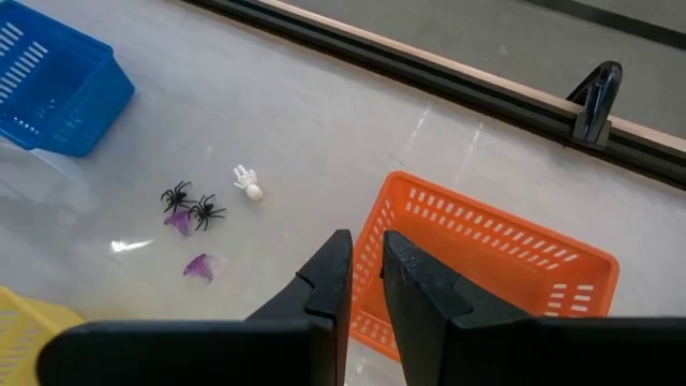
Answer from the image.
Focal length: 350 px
Q1. Is the orange basket at (x=539, y=268) down or up from the tiny white trinket at (x=247, y=176), going by the image?
A1. Down

Q2. Horizontal direction for moving the tiny black plastic spider at (x=204, y=210) to the orange basket at (x=539, y=268)? (left/right)
A2. Right

Q3. From the camera's view, does the orange basket at (x=539, y=268) sit to the right or to the left of the tiny white trinket at (x=247, y=176)?
A3. Right

Q4. Would a 30cm advance of the gripper leave its fingertips short of the spot where they're even with the orange basket at (x=539, y=268)? True or false?
A4. False

Q5. Direction in the image for moving the tiny black plastic spider at (x=204, y=210) to the orange basket at (x=539, y=268)? Answer up or down.
A5. Down

